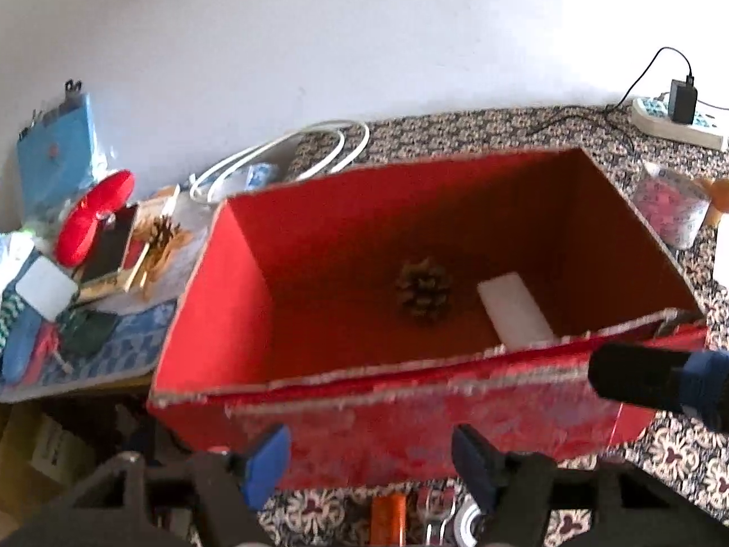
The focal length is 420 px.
Query: the pine cone, width
Give it in cm. Reply in plain English.
Result: Roughly 4.3 cm.
Query: Find the distance between the pine cone located at column 423, row 290 and the white block located at column 513, row 307. Give it in cm. Reply in plain English.
Result: Close to 7.5 cm.
Query: How far does the red cardboard box lie from the point of view of this shot, in cm? Reply in plain English.
Result: About 37.7 cm from the camera.
Query: i need the depth for the pine cone
Give it in cm. Reply in plain English.
Result: I'd estimate 33.8 cm.
